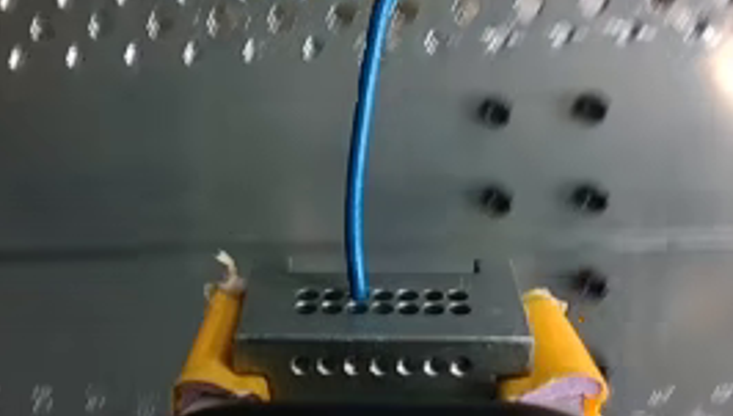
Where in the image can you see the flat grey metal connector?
(378, 320)

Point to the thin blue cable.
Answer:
[370, 86]

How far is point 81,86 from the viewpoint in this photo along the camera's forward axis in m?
0.28

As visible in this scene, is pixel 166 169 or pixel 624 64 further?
pixel 166 169

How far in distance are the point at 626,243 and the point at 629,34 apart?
0.223 ft

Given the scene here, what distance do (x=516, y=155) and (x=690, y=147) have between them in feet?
0.18

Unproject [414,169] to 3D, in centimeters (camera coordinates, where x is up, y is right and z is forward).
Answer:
(1.3, 1.6, 27.5)

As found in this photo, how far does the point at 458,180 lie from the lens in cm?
27.4

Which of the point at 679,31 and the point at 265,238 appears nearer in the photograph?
the point at 679,31

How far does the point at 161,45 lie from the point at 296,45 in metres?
0.04

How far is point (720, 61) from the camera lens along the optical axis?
0.26 m

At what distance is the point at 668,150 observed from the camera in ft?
0.87

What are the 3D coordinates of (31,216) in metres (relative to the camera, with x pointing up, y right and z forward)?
(-0.003, -0.116, 0.290)

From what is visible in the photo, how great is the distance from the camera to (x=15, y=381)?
304 millimetres

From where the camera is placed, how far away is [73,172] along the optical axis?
28.6cm

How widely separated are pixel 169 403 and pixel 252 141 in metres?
0.10

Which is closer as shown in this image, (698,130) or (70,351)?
(698,130)

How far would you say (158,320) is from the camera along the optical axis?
0.29 meters

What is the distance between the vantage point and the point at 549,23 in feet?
0.86
